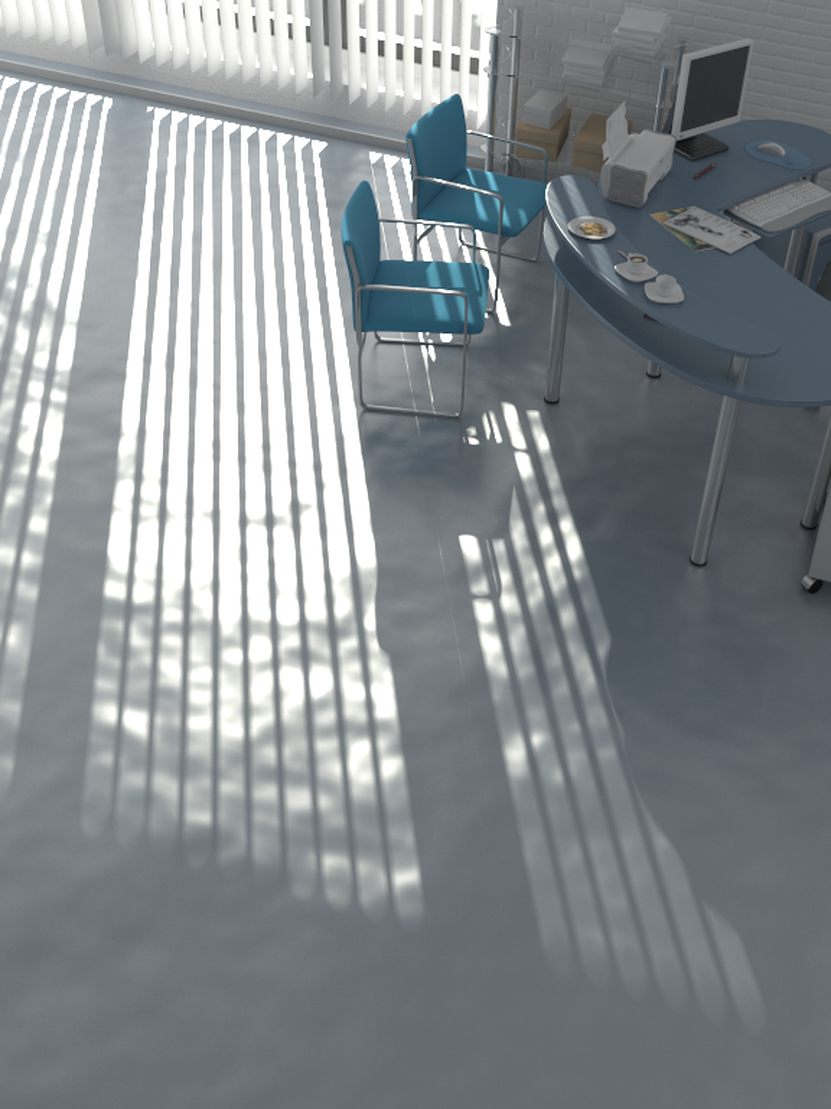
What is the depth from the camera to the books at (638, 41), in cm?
578.1
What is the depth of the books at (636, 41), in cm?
577.5
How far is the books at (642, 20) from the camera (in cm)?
574.2
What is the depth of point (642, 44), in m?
5.784
